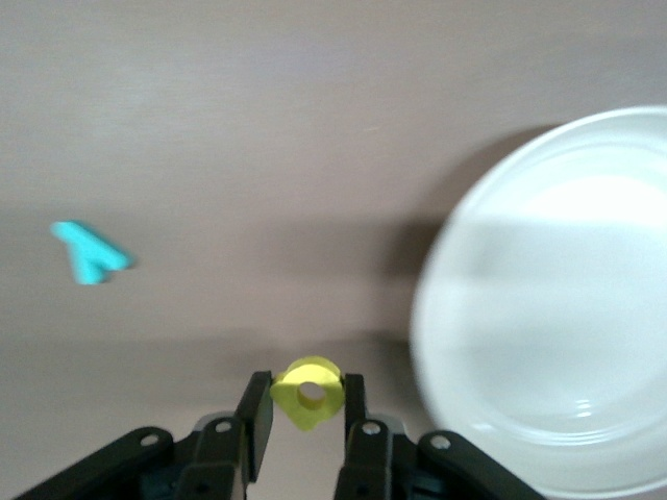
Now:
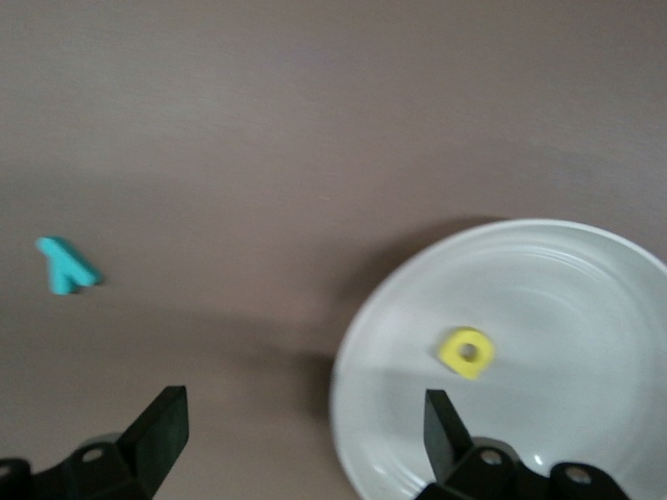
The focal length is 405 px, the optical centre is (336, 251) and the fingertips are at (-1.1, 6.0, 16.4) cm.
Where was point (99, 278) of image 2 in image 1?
[131, 260]
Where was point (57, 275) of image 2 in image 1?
[83, 262]
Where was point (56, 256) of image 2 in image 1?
[78, 241]
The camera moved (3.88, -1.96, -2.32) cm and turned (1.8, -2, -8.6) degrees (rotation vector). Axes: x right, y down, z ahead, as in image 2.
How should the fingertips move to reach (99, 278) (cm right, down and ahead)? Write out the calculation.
Same point in image 1: (131, 260)
Lens distortion: small
Corrected for the turn = (131, 260) rotated by (-1.8, 2, 8.6) degrees = (148, 243)
Disparity in x = 148 - 99 = 49 px
Pixels from centre = 148 - 336 = -188 px
Depth = (focal length · move right - pixels from centre · move ahead) / disparity = (405 · 3.88 - (-188) · (-2.32)) / 49 = (1571.4 - 436.16) / 49 = 1135.24 / 49 = 23.2 cm
Right of the camera ≈ -13.8 cm
Down from the camera ≈ 1.5 cm
Offset = (right, down, depth) - fingertips = (-13.8, 1.5, 23.2) - (-1.1, 6.0, 16.4) = (-12.7, -4.5, 6.8) cm
Would closing now pinch that exact spot? no
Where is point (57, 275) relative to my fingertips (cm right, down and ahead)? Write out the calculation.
Same point in image 1: (83, 262)
Lens distortion: small
Corrected for the turn = (83, 262) rotated by (-1.8, 2, 8.6) degrees = (102, 238)
Disparity in x = 102 - 57 = 45 px
Pixels from centre = 102 - 336 = -234 px
Depth = (focal length · move right - pixels from centre · move ahead) / disparity = (405 · 3.88 - (-234) · (-2.32)) / 45 = (1571.4 - 542.88) / 45 = 1028.52 / 45 = 22.9 cm
Right of the camera ≈ -16.0 cm
Down from the camera ≈ 1.4 cm
Offset = (right, down, depth) - fingertips = (-16.0, 1.4, 22.9) - (-1.1, 6.0, 16.4) = (-14.9, -4.6, 6.5) cm
Would closing now pinch that exact spot? no
